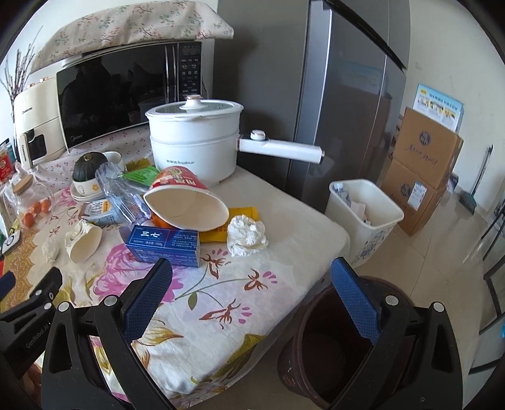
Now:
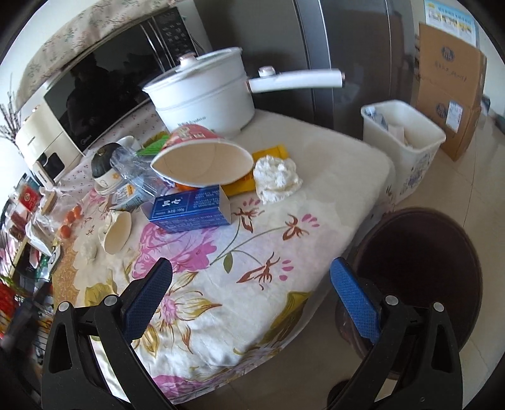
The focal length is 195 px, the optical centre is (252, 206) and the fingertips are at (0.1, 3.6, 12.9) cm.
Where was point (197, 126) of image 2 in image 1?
[187, 171]
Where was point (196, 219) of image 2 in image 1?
[170, 256]
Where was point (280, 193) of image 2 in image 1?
[248, 250]
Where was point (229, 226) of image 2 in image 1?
[197, 269]
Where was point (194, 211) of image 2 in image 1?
[171, 248]
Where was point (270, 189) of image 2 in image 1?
[240, 245]
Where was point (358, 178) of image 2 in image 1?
[315, 248]
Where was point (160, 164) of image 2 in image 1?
[151, 198]
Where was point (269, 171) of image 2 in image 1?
[242, 229]
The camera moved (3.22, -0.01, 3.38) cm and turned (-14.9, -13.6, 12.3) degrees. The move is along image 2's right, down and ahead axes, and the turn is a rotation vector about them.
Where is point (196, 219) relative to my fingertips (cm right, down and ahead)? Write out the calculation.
Match in image 1: (170, 256)
Lens distortion: too large to triangulate
Depth: about 24.6 cm
Right of the camera: about -7.3 cm
Down from the camera: about 1.8 cm
From the fingertips = (right, down, depth) - fingertips = (-7.3, 1.8, 24.6) - (0.1, 3.6, 12.9) = (-7.4, -1.8, 11.7) cm
Between the fingers? no
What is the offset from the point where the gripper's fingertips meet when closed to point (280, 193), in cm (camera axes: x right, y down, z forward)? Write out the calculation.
Match in image 1: (248, 250)
Lens distortion: small
With the camera's turn undone = (248, 250) rotated by (14.9, 13.6, -12.3) degrees = (299, 194)
Parallax in x = 299 - 280 = 19 px
Pixels from centre = 299 - 252 = 47 px
Depth = (focal length * move right - pixels from centre * move ahead) / parallax = (195 * 3.22 - 47 * 3.38) / 19 = (627.9 - 158.86) / 19 = 469.04 / 19 = 24.7 cm
Right of the camera = (x - centre x) * depth / focal length = (280 - 252) * 24.7 / 195 = 3.5 cm
Down from the camera = (y - centre y) * depth / focal length = (193 - 206) * 24.7 / 195 = -1.6 cm
From the fingertips = (right, down, depth) - fingertips = (3.5, -1.6, 24.7) - (0.1, 3.6, 12.9) = (3.4, -5.2, 11.8) cm
Between the fingers? no
